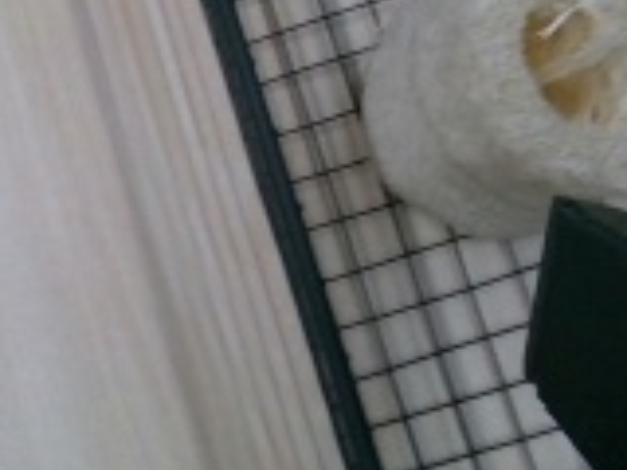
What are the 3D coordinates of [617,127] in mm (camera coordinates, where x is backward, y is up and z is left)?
(-158, 19, -50)

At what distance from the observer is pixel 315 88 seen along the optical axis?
0.757 feet

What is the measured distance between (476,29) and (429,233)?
8.8 cm

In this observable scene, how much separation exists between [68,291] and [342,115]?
0.086 metres

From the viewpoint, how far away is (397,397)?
22.6cm

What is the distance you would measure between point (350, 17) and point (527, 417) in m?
0.111

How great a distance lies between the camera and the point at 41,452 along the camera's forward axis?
216 millimetres

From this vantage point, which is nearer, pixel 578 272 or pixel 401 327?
pixel 578 272

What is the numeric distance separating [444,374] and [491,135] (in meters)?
0.089

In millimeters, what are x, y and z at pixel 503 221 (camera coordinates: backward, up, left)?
(-198, 3, -40)

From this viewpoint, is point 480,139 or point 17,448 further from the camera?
point 17,448

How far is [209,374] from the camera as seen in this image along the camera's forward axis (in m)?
0.222

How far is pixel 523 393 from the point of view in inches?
9.06

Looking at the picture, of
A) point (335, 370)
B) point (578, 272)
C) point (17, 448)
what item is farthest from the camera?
point (17, 448)

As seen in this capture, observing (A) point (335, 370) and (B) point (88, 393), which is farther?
(B) point (88, 393)

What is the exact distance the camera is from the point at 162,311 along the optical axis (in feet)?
0.728

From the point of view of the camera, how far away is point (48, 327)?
219mm

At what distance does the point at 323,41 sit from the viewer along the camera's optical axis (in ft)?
0.761

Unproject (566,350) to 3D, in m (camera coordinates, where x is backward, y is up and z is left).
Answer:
(-0.100, -0.012, -0.026)

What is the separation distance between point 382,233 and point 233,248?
39 millimetres

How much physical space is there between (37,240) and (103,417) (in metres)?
0.049

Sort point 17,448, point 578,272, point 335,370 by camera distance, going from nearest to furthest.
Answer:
1. point 578,272
2. point 335,370
3. point 17,448

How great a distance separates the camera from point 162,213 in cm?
22.4
